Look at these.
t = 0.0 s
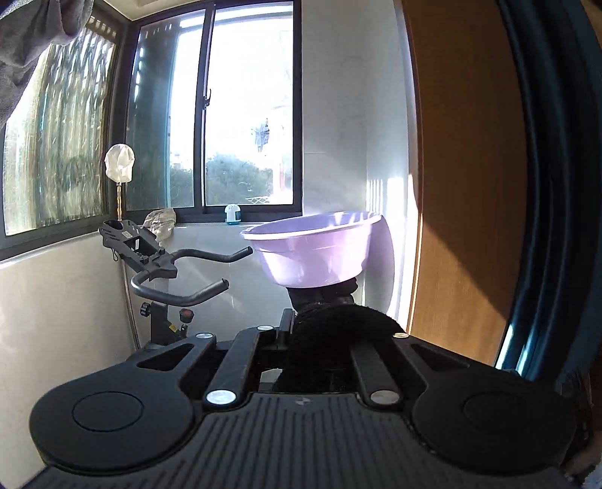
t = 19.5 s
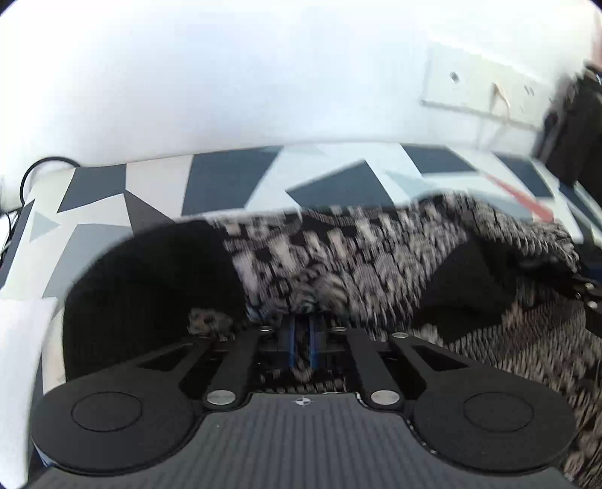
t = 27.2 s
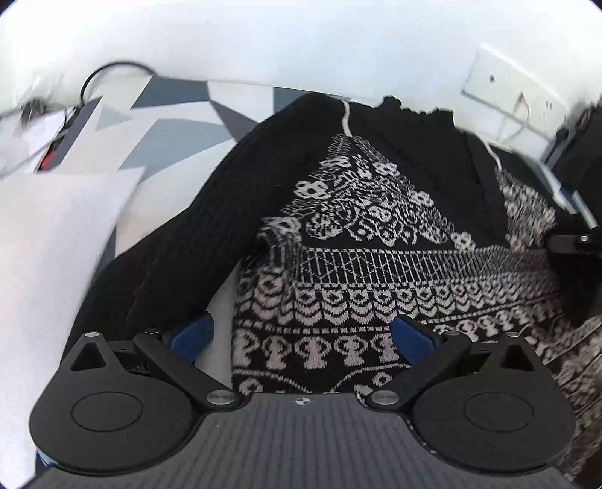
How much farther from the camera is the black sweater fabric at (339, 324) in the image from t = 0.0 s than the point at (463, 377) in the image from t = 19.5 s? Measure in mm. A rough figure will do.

34

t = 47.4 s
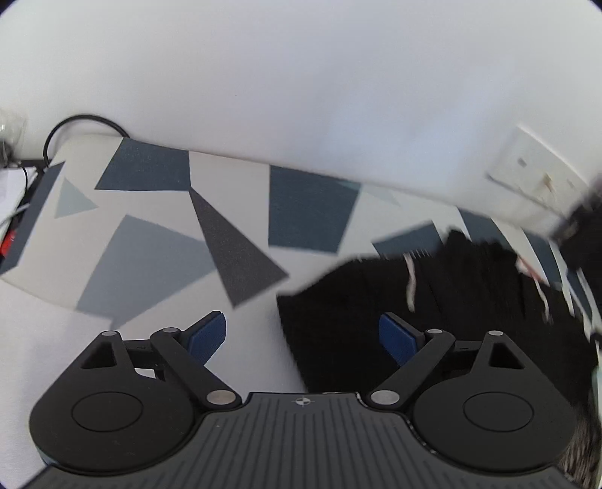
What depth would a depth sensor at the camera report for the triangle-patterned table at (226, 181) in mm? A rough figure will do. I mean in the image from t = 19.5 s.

276

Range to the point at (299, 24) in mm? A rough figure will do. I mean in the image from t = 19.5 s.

233

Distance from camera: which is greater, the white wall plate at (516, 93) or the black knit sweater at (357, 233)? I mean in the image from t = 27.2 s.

white wall plate

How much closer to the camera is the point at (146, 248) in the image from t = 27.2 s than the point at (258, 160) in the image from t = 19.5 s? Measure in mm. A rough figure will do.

150

